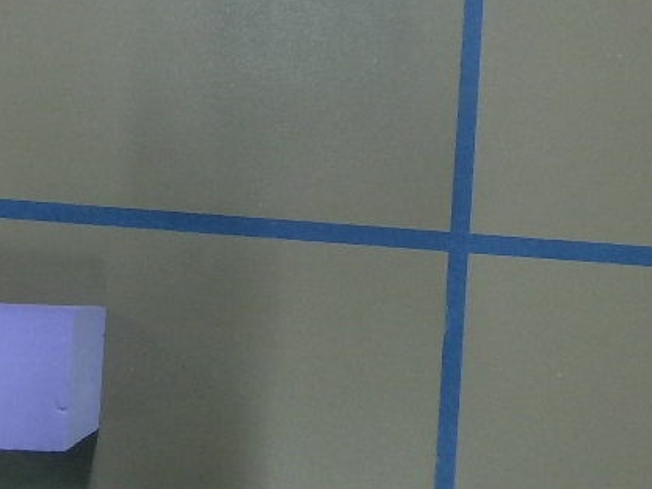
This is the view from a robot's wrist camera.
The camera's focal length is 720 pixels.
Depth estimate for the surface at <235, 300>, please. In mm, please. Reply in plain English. 371 millimetres, roughly.
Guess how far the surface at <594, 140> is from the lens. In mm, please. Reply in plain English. The camera is 391 millimetres from the surface at <594, 140>.
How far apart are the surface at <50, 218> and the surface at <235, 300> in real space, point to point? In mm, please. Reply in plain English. Looks like 105 millimetres.
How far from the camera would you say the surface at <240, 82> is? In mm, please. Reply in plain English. Roughly 377 millimetres from the viewpoint.
